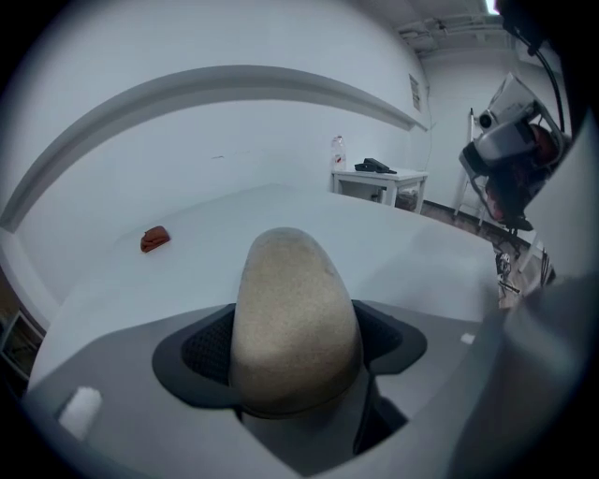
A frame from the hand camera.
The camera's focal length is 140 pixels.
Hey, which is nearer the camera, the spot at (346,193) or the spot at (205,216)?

From the camera's viewpoint, the closer of the spot at (346,193) and the spot at (205,216) is the spot at (205,216).

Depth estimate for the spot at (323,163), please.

The camera sees the spot at (323,163) at a depth of 1041 mm.

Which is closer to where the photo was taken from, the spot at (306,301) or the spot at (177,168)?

In this photo, of the spot at (306,301) and the spot at (177,168), the one closer to the camera is the spot at (306,301).

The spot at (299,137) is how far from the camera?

The range from the camera to the spot at (299,137) is 870 mm.

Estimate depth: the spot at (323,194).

The camera sees the spot at (323,194) at a depth of 482 mm.

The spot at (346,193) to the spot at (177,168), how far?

Taking depth into account, the spot at (346,193) and the spot at (177,168) are 1307 mm apart.

